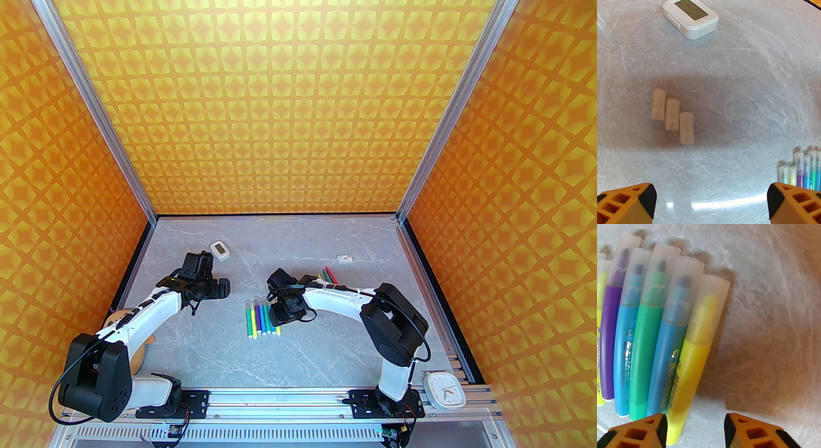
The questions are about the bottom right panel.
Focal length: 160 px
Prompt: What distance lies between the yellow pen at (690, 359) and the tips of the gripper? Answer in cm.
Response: 3.9

